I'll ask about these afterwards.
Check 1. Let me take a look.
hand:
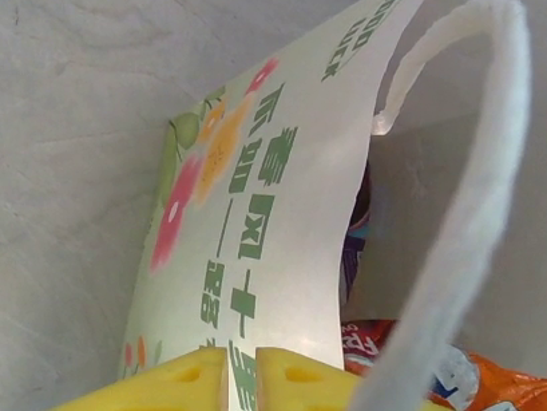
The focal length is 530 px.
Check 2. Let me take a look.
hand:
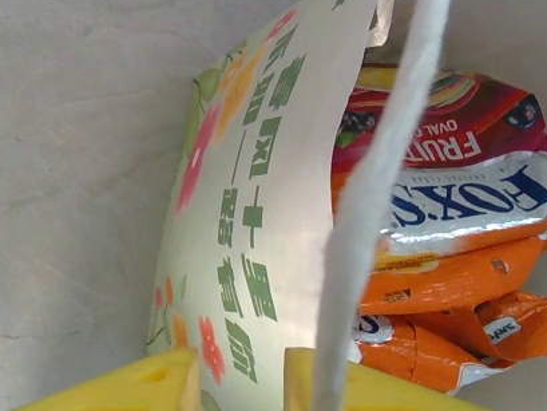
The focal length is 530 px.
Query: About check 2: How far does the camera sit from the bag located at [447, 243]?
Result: 0.184 metres
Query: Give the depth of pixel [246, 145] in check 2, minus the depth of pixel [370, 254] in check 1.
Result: -0.153 metres
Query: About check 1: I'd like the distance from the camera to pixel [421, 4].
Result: 0.142 metres
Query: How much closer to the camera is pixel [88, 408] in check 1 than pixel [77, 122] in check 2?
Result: 0.273 metres
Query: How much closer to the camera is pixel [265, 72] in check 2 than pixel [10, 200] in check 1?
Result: 0.110 metres
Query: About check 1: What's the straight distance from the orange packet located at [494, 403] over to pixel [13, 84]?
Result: 0.308 metres
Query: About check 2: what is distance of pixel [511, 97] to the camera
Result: 0.226 metres
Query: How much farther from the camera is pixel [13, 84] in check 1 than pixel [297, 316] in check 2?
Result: 0.180 metres
